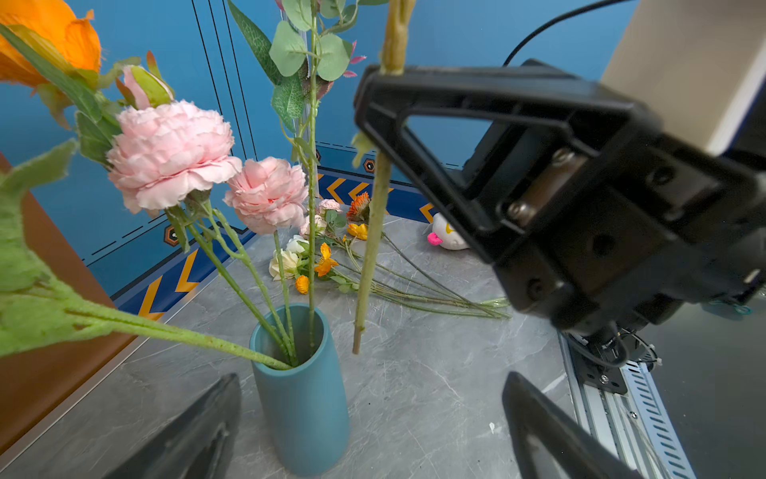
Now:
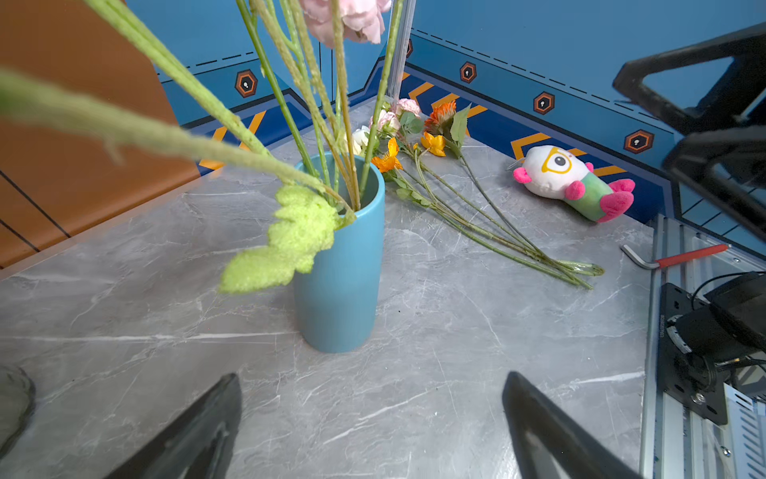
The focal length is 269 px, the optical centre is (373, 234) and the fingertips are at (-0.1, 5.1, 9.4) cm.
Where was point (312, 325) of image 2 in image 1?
[293, 459]
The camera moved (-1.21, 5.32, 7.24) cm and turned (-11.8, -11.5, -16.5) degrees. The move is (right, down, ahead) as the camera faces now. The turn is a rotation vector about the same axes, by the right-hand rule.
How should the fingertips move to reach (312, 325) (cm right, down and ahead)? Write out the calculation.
In image 1: (293, 459)
Lens distortion: small, but non-square pixels can throw off triangulation
Estimated depth ≈ 29.3 cm
Right of the camera ≈ -6.7 cm
Down from the camera ≈ 9.3 cm
Offset = (right, down, depth) − fingertips = (-6.7, 9.3, 29.3) − (-0.1, 5.1, 9.4) = (-6.6, 4.2, 19.9) cm
Is that point where the fingertips would close? no
